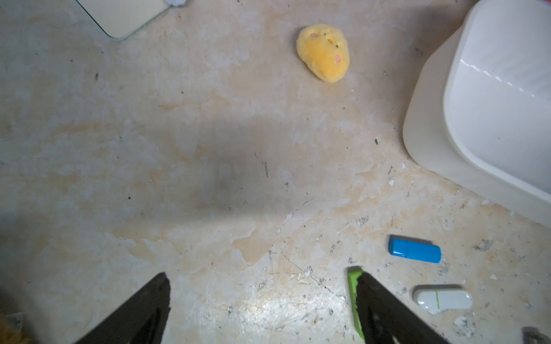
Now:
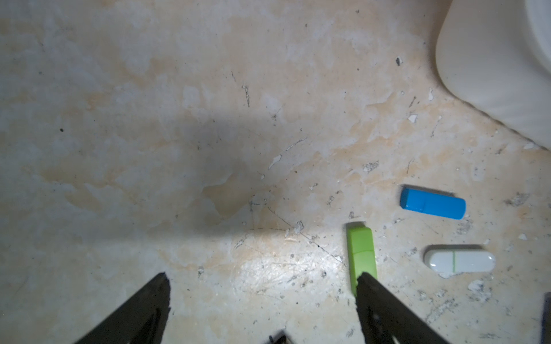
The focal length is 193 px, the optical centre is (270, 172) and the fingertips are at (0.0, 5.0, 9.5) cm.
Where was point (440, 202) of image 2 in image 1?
[420, 249]
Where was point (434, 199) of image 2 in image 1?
[415, 246]
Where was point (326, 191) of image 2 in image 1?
[329, 241]
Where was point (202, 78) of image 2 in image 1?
[233, 158]
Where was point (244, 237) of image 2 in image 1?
[265, 281]
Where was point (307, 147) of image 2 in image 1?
[312, 206]
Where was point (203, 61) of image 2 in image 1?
[234, 146]
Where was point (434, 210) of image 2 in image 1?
[416, 255]
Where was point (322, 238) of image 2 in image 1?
[327, 280]
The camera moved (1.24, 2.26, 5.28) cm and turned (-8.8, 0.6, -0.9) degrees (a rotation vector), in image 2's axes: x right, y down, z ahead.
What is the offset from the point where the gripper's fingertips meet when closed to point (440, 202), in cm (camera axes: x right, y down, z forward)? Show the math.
In image 1: (420, 249)
Lens distortion: small
Corrected for the turn = (420, 249) rotated by (8.8, -0.6, 0.9) degrees = (409, 218)
Parallax in x = 409 - 440 = -31 px
Pixels from centre = 409 - 270 = 139 px
Depth = (focal length * move right - pixels from centre * move ahead) / parallax = (193 * 1.24 - 139 * 5.28) / (-31) = (239.32 - 733.92) / (-31) = -494.6 / (-31) = 16.0 cm
Right of the camera = (x - centre x) * depth / focal length = (440 - 270) * 16.0 / 193 = 14.1 cm
Down from the camera = (y - centre y) * depth / focal length = (202 - 172) * 16.0 / 193 = 2.5 cm
Offset = (right, down, depth) - fingertips = (14.1, 2.5, 16.0) - (0.0, 5.0, 9.5) = (14.1, -2.5, 6.5) cm
Would the fingertips close on that exact spot? no
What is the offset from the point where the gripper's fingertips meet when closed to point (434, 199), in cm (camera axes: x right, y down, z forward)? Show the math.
In image 1: (415, 246)
Lens distortion: small
Corrected for the turn = (415, 246) rotated by (8.8, -0.6, 0.9) degrees = (405, 215)
Parallax in x = 405 - 434 = -29 px
Pixels from centre = 405 - 270 = 135 px
Depth = (focal length * move right - pixels from centre * move ahead) / parallax = (193 * 1.24 - 135 * 5.28) / (-29) = (239.32 - 712.8) / (-29) = -473.48 / (-29) = 16.3 cm
Right of the camera = (x - centre x) * depth / focal length = (434 - 270) * 16.3 / 193 = 13.9 cm
Down from the camera = (y - centre y) * depth / focal length = (199 - 172) * 16.3 / 193 = 2.3 cm
Offset = (right, down, depth) - fingertips = (13.9, 2.3, 16.3) - (0.0, 5.0, 9.5) = (13.9, -2.7, 6.8) cm
Would the fingertips close on that exact spot? no
